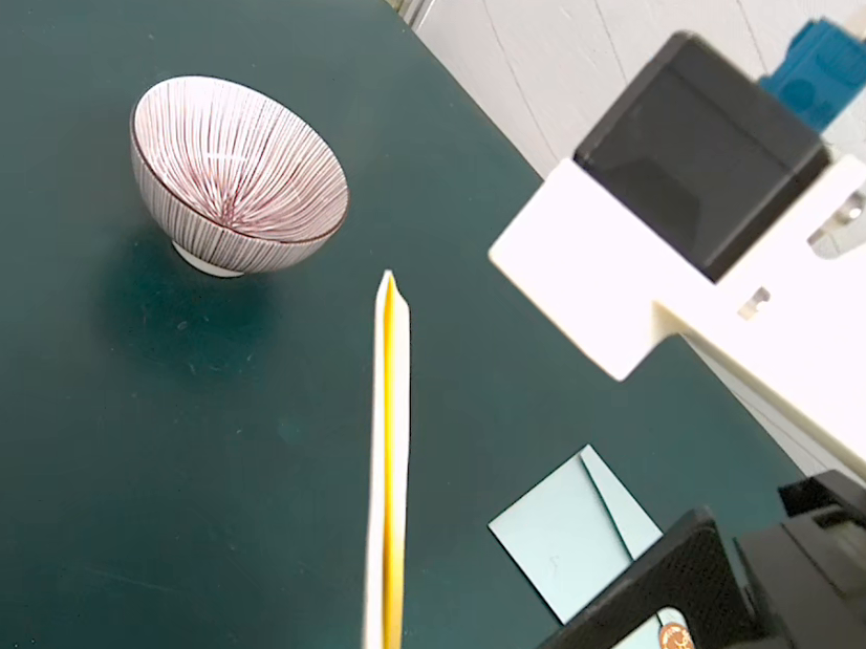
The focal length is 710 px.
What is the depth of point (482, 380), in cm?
43.0
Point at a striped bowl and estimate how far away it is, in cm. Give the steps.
Pixel: (236, 172)
Opposite edges: (164, 80), (299, 261)
Span in pixels = sqrt((299 - 164)^2 + (261 - 80)^2) = 226 px
Real span: about 11.5 cm
Depth = focal length * real span / span in pixels = 710 * 11.5 / 226 = 36.1 cm
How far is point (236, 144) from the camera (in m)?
0.391
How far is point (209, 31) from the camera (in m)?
0.515
